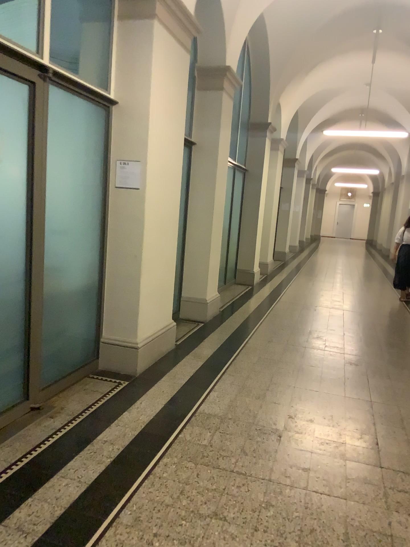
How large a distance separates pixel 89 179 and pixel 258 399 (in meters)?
2.13

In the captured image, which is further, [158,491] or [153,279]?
[153,279]

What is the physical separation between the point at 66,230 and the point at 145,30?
65.1 inches

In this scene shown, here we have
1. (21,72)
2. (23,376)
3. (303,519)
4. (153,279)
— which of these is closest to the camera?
(303,519)

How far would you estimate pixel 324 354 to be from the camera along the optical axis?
15.1ft

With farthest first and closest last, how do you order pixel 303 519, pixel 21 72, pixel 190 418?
pixel 190 418 → pixel 21 72 → pixel 303 519

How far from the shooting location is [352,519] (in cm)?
218

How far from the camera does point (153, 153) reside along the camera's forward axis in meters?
3.64

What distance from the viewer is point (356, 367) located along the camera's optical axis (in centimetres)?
430

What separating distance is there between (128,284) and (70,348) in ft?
2.30

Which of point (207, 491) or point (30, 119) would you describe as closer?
point (207, 491)

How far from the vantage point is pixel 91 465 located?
242 centimetres

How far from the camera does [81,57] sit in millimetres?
3316

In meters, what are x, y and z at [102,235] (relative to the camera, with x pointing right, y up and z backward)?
(-0.84, 0.27, -3.76)

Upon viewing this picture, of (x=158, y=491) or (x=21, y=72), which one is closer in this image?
(x=158, y=491)

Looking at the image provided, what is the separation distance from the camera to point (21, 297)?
2811 millimetres

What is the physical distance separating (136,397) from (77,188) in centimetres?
159

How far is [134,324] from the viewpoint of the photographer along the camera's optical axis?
150 inches

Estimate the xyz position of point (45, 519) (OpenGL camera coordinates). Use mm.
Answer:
(-704, -1112, -2004)

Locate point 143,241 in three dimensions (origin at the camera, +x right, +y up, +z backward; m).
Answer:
(-0.51, 0.22, -3.75)

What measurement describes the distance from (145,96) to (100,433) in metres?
2.45

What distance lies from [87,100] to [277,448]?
2714mm

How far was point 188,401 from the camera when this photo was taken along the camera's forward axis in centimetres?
333
